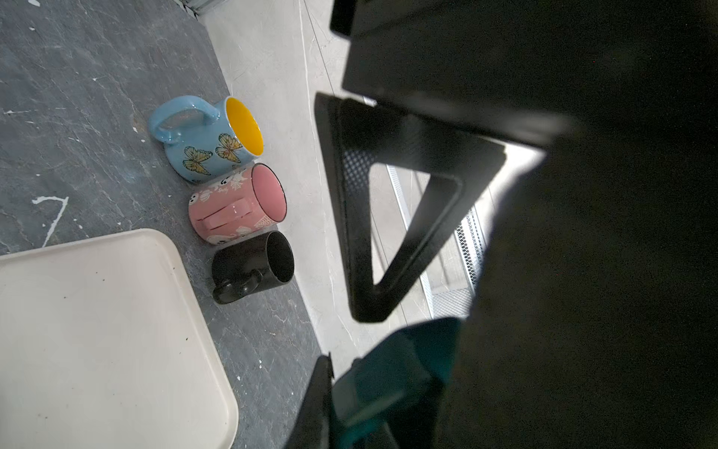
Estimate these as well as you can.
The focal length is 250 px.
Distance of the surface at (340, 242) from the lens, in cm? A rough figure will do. approx. 8 centimetres
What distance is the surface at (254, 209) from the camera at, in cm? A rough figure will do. approx. 34 centimetres
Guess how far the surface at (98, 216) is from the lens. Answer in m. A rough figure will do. approx. 0.26 metres
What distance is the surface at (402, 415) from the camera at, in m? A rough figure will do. approx. 0.06 metres
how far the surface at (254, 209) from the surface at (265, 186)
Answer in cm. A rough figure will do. approx. 8 centimetres
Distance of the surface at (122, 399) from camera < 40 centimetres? yes
